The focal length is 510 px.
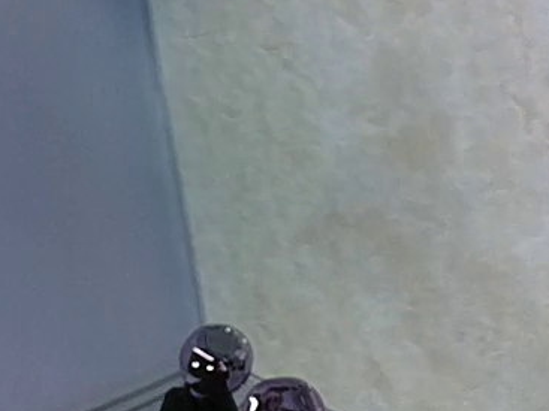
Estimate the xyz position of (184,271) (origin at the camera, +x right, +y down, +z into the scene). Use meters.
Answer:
(-0.125, 0.094, 0.712)

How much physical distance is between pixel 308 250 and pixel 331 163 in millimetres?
98

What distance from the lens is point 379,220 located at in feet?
1.411

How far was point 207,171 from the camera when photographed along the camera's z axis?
0.600 meters

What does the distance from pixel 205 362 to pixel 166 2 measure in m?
0.564

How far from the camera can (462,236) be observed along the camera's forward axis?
0.374 meters

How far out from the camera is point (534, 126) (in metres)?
0.308

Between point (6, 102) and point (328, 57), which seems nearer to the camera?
point (328, 57)

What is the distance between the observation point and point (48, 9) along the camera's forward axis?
54.3 cm

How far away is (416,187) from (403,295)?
0.324 feet

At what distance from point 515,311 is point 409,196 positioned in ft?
0.408

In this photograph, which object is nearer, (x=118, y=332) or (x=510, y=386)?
(x=510, y=386)

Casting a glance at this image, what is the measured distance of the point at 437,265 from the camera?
0.397m

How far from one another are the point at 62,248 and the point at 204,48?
0.298 m

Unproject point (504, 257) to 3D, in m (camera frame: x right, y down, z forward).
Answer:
(0.169, 0.041, 0.350)

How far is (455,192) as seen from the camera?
0.369 meters

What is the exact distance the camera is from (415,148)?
1.260 ft

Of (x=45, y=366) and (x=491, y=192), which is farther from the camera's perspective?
(x=45, y=366)

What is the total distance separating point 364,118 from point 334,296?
0.596 feet

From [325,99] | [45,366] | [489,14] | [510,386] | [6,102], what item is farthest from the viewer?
[45,366]

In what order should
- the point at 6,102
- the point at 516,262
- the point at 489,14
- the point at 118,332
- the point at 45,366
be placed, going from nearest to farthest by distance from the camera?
the point at 489,14 → the point at 516,262 → the point at 6,102 → the point at 45,366 → the point at 118,332

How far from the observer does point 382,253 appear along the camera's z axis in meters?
0.438

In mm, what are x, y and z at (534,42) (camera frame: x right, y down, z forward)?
(171, -98, 290)
